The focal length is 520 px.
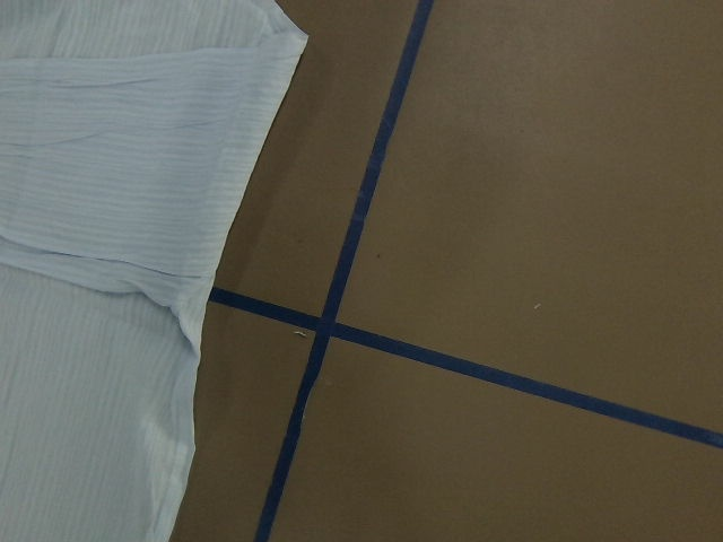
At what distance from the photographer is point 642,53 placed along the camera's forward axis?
1.172 feet

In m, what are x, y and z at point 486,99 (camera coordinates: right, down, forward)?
(0.085, -0.116, 0.358)

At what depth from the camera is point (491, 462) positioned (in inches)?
14.11

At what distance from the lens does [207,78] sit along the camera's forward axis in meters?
0.354

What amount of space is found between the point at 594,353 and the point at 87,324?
34.7cm

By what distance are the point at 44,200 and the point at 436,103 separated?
0.906 feet

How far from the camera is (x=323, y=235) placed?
14.09 inches

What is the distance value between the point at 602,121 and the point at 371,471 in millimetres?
288

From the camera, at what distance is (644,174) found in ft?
1.172

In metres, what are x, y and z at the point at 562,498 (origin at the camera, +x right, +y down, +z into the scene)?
(0.137, 0.158, 0.358)

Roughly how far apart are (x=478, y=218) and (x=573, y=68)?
0.122 metres

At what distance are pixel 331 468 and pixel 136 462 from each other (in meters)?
0.133

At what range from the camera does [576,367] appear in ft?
1.175

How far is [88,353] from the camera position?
35.6 cm

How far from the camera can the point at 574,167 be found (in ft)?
1.173

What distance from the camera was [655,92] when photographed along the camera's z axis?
357mm

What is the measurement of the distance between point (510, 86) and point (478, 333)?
171 mm

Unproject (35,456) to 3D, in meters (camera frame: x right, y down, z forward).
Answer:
(-0.224, 0.129, 0.357)
